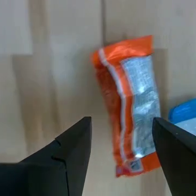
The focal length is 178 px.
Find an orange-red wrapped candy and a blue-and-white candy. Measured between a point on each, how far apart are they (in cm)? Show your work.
Orange-red wrapped candy: pixel (127, 109), depth ≈ 10.5 cm
Blue-and-white candy: pixel (195, 122), depth ≈ 11.6 cm
Difference in the image plane ≈ 4.7 cm
Depth difference = 11.6 - 10.5 = 1.1 cm
Straight-line distance = √(difference in the image plane² + depth difference²) = √(4.7² + 1.1²) = 4.8 cm
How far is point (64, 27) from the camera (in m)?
0.109
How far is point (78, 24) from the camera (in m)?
0.110
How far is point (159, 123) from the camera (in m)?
0.096
